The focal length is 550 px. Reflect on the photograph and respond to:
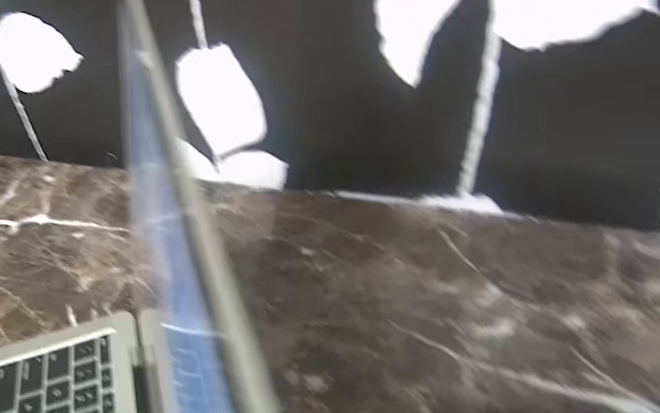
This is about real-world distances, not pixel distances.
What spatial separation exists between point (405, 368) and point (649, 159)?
0.194 meters

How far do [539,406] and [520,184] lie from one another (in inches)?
6.73

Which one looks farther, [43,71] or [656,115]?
[43,71]

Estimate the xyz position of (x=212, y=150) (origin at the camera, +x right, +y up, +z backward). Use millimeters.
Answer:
(-108, 47, -497)

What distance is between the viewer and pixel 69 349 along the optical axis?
337 mm

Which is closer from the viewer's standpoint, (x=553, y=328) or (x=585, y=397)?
(x=585, y=397)

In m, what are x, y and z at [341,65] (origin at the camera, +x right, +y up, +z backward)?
(0.002, 0.092, -0.427)

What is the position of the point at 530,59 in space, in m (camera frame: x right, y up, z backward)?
(0.110, 0.079, -0.395)

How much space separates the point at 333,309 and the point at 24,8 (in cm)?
38.0

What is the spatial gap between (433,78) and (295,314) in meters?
0.174

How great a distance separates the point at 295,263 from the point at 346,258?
0.034 m

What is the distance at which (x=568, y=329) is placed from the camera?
34.9 centimetres

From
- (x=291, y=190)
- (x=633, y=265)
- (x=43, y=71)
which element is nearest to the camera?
(x=633, y=265)

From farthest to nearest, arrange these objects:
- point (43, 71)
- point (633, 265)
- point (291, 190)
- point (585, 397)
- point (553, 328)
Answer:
point (43, 71), point (291, 190), point (633, 265), point (553, 328), point (585, 397)

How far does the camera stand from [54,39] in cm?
48.1

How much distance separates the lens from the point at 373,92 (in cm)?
43.2

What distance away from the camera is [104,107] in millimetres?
505

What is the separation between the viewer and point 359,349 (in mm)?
339

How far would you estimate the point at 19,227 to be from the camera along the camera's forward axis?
452 millimetres

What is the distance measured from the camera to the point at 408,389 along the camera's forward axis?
0.314 m

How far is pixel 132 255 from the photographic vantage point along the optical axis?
0.416 meters

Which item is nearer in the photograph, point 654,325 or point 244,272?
point 654,325

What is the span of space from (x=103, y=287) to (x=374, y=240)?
0.201 m
